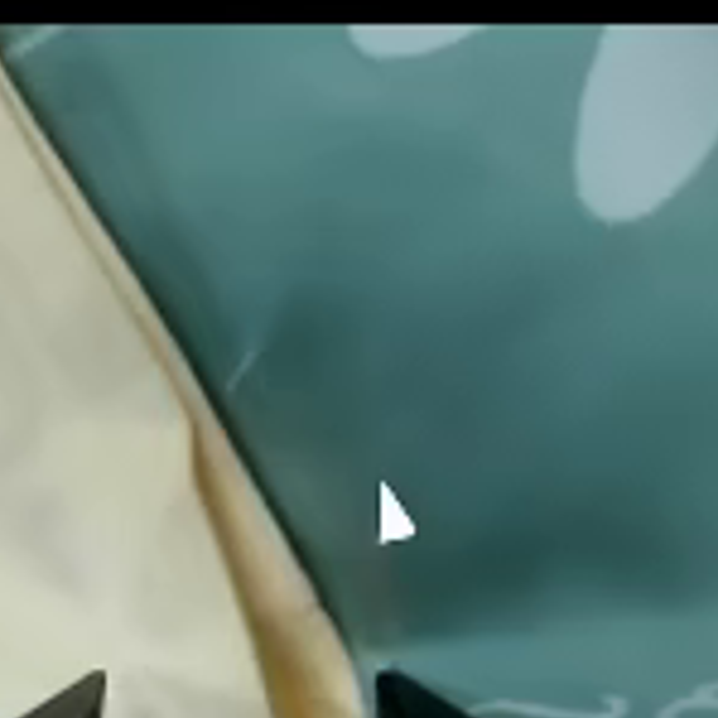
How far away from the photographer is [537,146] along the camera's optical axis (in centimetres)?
13.0

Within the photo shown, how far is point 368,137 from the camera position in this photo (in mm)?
135

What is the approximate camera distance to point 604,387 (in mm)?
147

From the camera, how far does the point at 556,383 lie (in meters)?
0.148

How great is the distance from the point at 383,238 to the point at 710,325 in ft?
0.132

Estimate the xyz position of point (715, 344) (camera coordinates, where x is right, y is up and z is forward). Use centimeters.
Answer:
(4.2, 0.1, 13.9)

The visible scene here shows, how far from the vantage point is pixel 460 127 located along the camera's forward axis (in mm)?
132

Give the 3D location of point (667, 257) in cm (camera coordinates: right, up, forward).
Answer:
(3.5, 1.1, 13.4)

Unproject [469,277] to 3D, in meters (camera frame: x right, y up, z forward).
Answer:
(0.014, 0.010, 0.143)

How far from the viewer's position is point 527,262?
5.49 inches

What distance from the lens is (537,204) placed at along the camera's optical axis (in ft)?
0.442

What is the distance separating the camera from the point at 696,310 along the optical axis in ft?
0.450

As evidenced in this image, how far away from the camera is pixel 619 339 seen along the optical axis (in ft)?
0.467
